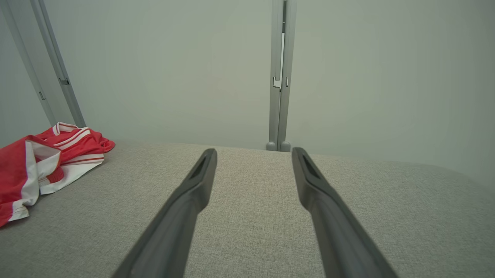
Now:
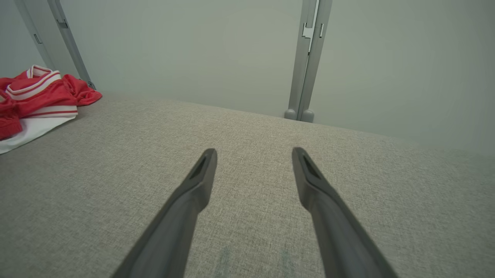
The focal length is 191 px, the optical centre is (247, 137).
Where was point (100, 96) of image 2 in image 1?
[114, 144]
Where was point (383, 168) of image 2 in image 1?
[335, 178]
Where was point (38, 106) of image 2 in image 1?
[74, 155]
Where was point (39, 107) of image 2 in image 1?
[74, 156]
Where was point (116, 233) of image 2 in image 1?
hidden
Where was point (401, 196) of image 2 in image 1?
[346, 194]
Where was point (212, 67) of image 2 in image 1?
[202, 112]
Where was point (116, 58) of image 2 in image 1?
[115, 109]
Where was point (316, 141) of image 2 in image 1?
[289, 164]
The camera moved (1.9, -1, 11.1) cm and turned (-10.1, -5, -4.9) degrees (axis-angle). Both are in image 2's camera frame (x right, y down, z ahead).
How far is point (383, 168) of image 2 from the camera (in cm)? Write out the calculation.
Same point in image 1: (335, 178)
Lens distortion: small
Corrected for the turn = (335, 178) rotated by (10.1, 5, 4.9) degrees = (351, 153)
Shift in x = 351 - 383 = -32 px
Pixels from centre = 351 - 247 = 104 px
Depth = (focal length · move right - pixels from centre · move ahead) / shift = (191 · 1.9 - 104 · 11.1) / (-32) = (362.9 - 1154.4) / (-32) = -791.5 / (-32) = 24.7 cm
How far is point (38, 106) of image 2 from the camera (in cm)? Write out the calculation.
Same point in image 1: (74, 155)
Lens distortion: too large to triangulate
Estimated depth ≈ 28.5 cm
